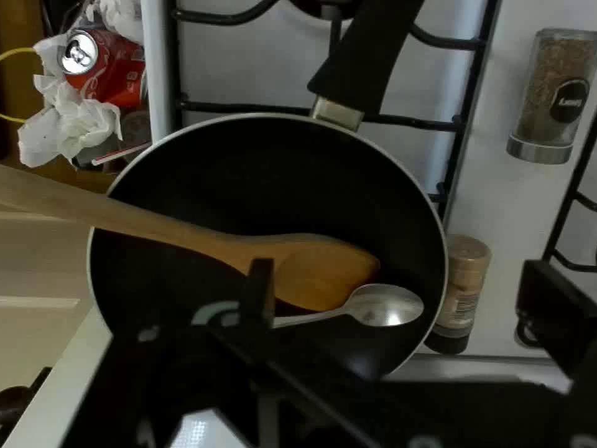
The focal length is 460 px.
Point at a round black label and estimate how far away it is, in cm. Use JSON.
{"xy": [569, 100], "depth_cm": 31.8}
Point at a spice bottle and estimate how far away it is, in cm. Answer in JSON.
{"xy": [469, 252], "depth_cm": 38.8}
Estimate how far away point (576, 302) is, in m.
0.13
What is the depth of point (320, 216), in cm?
36.9
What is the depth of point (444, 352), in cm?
42.5
